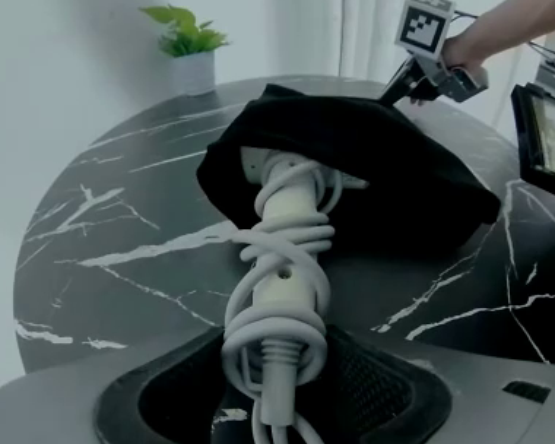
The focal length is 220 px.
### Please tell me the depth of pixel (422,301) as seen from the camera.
approximately 4.7 inches

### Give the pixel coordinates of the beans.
beans not visible

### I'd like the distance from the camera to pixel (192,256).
approximately 6.0 inches

